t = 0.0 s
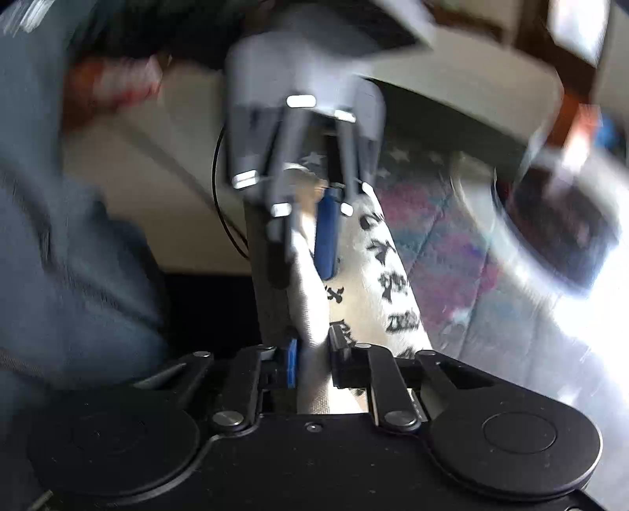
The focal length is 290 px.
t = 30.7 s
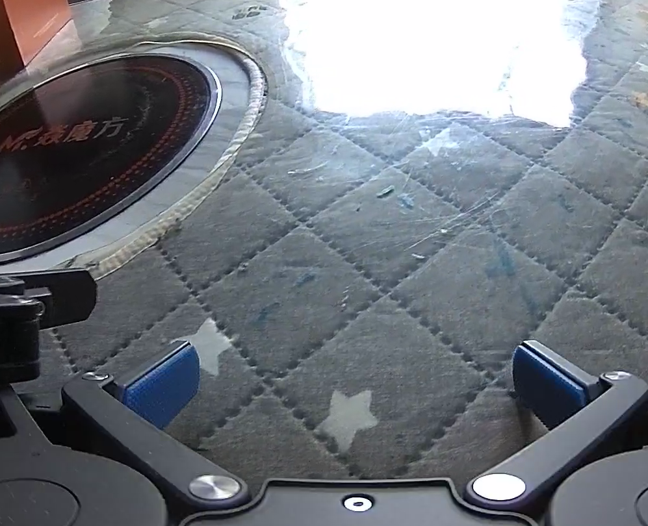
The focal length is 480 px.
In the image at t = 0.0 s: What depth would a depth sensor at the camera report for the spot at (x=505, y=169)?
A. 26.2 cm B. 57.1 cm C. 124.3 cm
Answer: A
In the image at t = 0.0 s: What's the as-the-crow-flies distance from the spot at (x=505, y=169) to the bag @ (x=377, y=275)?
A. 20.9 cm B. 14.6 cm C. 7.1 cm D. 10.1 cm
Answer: A
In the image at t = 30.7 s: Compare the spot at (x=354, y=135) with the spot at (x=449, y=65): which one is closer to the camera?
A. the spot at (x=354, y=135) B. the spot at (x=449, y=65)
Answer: A
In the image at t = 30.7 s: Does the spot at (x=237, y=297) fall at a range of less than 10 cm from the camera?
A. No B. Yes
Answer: A
